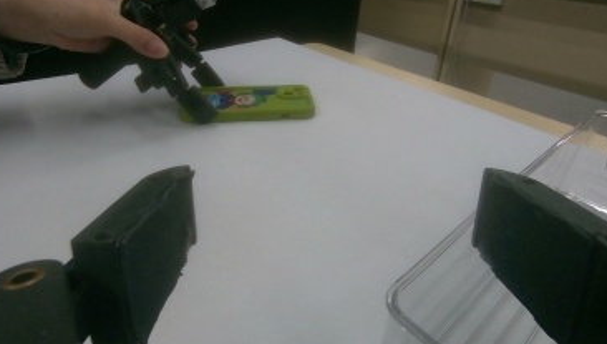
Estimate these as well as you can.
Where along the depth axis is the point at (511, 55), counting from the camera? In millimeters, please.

1533 millimeters

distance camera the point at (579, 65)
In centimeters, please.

137.4 centimeters

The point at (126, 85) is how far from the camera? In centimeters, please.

47.6 centimeters

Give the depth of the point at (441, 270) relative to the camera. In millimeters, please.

153 millimeters

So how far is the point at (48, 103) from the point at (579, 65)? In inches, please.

66.9 inches

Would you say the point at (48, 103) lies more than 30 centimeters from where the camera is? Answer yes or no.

Yes

